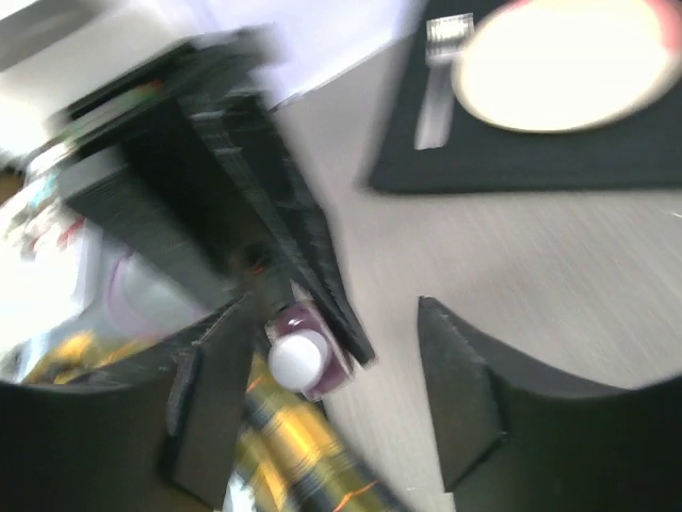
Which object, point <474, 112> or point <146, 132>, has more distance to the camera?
Point <474, 112>
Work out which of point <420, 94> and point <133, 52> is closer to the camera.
Point <133, 52>
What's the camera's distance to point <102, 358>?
43.7 cm
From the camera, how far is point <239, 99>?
11.8 cm
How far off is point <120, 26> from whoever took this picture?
10.8 cm
